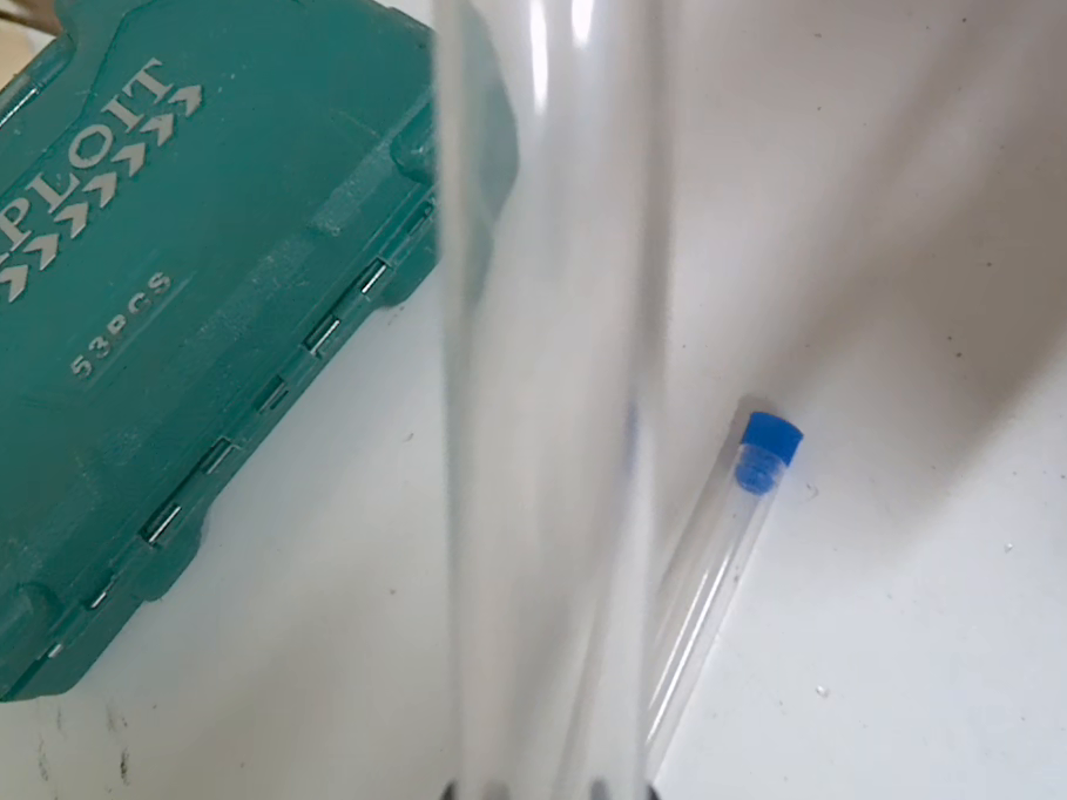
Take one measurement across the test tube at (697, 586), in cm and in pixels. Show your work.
True size ≈ 8.5 cm
Edges: (648, 703), (771, 414)
Size in pixels = √((771 - 648)² + (703 - 414)²) = 314 px
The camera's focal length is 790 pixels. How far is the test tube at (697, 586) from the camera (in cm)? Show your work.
Distance from the camera = focal length · true size / size in pixels = 790 · 8.5 / 314 = 21.4 cm
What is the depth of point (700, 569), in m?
0.231
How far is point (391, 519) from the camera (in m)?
0.256
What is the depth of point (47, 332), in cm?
24.3
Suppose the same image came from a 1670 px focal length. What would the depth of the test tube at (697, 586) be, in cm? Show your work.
Distance from the camera = focal length · true size / size in pixels = 1670 · 8.5 / 314 = 45.2 cm
